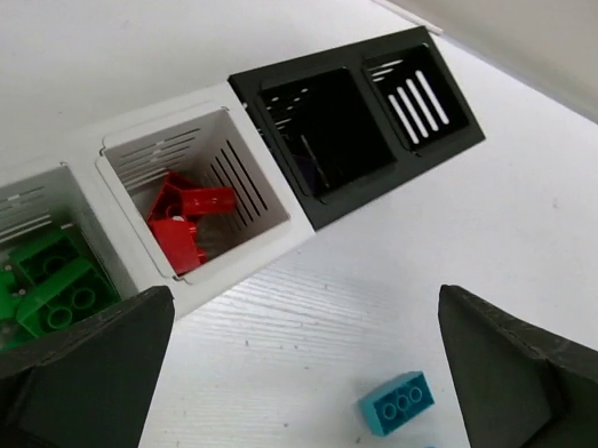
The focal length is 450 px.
- Counting everything to the gripper's left as seen by the camera, is the teal rectangular studded plastic brick located at [404, 397] one of the things counted?
= no
- From the camera's view, which way, left or right, would the gripper need to slide to meet the teal rectangular studded plastic brick located at [404, 397]?
= right
